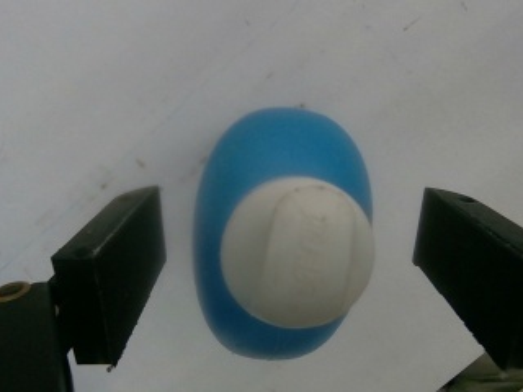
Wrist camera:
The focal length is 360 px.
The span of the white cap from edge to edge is three centimetres.
